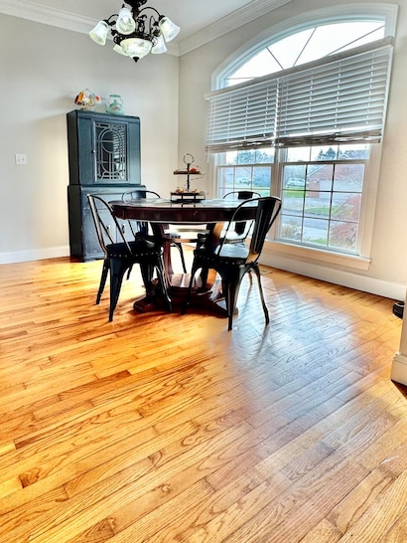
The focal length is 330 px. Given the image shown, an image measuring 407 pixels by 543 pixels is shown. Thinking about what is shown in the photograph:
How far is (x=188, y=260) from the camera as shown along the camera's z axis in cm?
401

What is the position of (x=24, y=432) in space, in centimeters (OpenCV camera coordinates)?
(-71, 62, 130)

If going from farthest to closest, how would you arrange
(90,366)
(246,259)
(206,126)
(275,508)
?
(206,126), (246,259), (90,366), (275,508)

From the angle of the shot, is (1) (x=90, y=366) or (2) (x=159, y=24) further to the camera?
(2) (x=159, y=24)

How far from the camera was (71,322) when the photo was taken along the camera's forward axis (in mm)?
2214

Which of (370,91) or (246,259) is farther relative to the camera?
(370,91)

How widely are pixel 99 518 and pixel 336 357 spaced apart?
4.66 feet

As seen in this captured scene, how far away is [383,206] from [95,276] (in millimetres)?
2646

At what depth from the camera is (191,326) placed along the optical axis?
7.42 ft

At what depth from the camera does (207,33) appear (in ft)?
12.6

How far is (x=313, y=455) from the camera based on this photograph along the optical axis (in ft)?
4.35

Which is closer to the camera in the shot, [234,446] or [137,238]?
[234,446]

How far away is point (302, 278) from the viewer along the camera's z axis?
11.3 feet

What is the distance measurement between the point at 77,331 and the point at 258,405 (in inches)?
46.9

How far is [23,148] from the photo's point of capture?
3413 millimetres

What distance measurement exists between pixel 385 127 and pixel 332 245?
1.09 m

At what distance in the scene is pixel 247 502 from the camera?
3.70 feet

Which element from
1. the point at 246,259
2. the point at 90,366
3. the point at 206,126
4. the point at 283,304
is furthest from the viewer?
the point at 206,126

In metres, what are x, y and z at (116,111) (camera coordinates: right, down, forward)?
(-1.08, -1.98, 3.74)

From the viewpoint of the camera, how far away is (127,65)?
391 cm

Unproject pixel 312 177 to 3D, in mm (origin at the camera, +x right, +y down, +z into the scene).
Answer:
(1043, -954, 3310)

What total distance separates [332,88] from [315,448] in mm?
2925

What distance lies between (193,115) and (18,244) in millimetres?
2843
